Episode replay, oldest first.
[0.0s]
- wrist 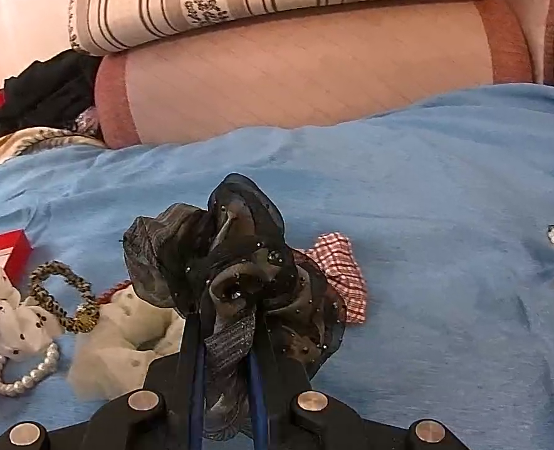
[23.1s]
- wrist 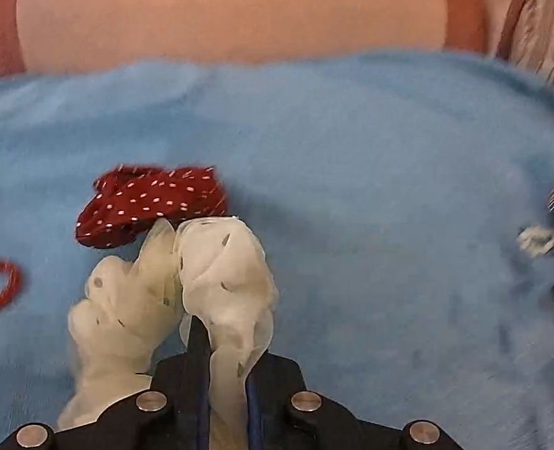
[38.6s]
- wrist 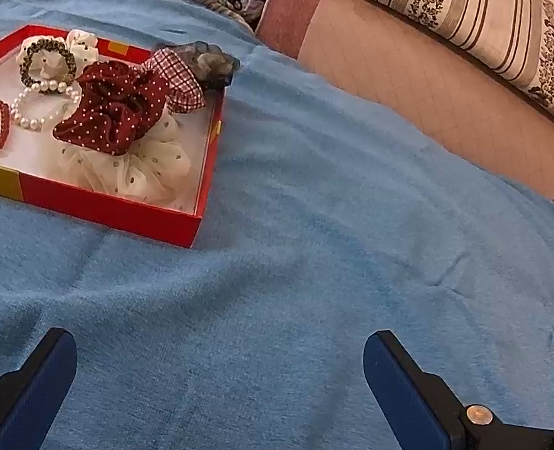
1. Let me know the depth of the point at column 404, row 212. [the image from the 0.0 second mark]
about 34.2 centimetres
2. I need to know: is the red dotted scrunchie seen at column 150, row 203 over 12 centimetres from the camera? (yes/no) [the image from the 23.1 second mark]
yes
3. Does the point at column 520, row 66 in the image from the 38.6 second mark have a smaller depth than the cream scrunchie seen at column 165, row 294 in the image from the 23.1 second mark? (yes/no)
no
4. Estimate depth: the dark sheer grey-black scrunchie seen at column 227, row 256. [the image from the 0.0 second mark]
about 10.9 centimetres
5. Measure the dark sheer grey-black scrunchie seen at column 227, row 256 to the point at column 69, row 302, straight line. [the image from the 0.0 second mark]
about 27.1 centimetres
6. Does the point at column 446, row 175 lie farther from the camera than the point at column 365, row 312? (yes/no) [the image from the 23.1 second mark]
yes
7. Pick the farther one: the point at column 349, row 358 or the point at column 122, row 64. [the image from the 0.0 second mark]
the point at column 122, row 64
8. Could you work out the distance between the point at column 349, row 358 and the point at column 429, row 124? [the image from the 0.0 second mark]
about 37.0 centimetres
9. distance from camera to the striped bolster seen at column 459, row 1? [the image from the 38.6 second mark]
about 56.0 centimetres
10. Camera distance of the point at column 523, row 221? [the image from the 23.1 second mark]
about 27.3 centimetres
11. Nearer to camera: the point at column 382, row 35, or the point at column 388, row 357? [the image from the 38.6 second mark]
the point at column 388, row 357
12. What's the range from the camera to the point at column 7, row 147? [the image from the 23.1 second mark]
about 28.5 centimetres
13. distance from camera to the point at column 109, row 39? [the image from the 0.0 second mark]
about 55.2 centimetres
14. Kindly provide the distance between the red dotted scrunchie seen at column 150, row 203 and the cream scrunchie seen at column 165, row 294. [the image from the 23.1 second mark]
about 4.8 centimetres
